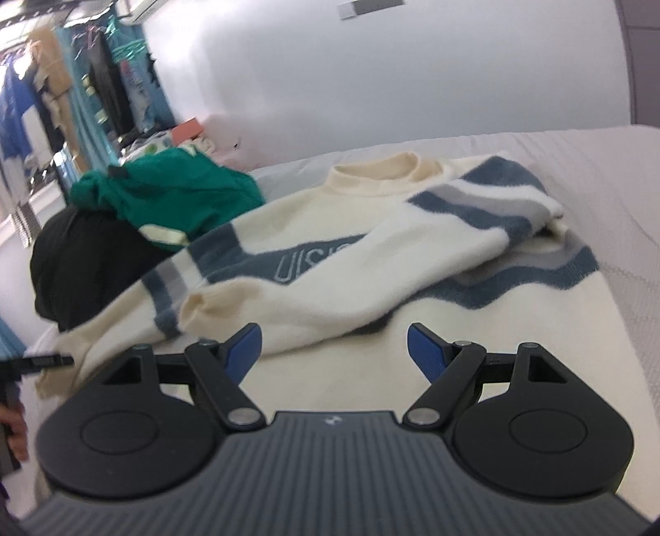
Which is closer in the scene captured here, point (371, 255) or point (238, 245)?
point (371, 255)

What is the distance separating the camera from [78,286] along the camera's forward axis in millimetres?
400

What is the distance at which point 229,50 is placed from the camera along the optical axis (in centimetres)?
157.0

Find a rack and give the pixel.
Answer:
(62, 90)

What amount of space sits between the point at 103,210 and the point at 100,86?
1560 mm

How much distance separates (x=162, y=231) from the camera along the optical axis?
49.0 centimetres

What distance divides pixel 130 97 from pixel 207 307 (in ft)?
5.725

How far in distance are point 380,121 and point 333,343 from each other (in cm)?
156.9

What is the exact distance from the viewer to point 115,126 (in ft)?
4.430

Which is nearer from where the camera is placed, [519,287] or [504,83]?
[519,287]

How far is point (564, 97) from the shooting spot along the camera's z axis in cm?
112.1

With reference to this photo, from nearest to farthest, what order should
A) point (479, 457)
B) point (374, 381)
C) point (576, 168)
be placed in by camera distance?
point (479, 457) < point (374, 381) < point (576, 168)

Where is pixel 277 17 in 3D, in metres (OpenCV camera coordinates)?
(-0.348, -1.405, 1.367)

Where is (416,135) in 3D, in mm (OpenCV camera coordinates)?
(435, -683, 1568)

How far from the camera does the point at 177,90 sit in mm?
1861

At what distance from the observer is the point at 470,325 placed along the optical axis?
0.815ft

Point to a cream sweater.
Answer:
[330, 264]

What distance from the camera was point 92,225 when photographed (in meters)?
0.440

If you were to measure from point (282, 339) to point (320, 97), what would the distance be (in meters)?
1.667
